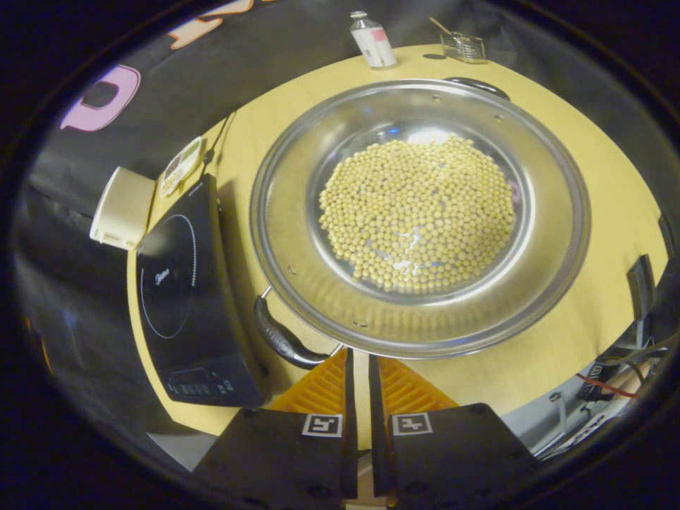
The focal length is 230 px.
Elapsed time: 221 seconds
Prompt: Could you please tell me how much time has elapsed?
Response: 221 seconds

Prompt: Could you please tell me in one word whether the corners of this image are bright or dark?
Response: Dark

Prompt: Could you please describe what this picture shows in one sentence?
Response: A wide-angle view from above a gripper shows a large metal pan of small, round, pale yellow bean-like items on a light wooden table, with a black cooktop to its left and a bottle behind it.

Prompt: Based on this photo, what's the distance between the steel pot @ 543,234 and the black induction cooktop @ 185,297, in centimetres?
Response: 40.2 centimetres

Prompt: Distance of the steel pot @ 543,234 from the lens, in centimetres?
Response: 13.8 centimetres

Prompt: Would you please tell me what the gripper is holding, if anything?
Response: The gripper does not appear to be holding anything.

